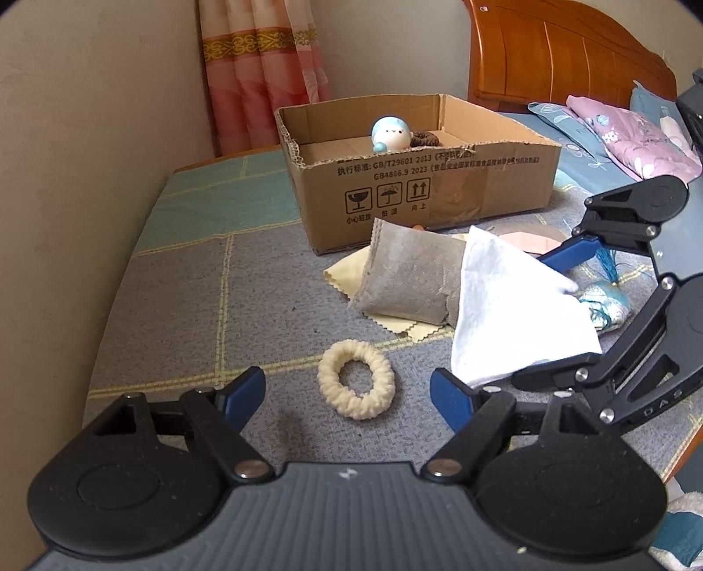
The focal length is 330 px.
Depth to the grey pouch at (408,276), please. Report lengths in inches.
7.8 inches
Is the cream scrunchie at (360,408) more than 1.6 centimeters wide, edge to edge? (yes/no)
Yes
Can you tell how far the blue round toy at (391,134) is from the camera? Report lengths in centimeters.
32.6 centimeters
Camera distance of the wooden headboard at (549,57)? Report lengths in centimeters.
86.9 centimeters
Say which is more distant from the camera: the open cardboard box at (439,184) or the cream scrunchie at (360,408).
The open cardboard box
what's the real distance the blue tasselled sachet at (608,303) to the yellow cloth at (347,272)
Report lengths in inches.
7.3 inches
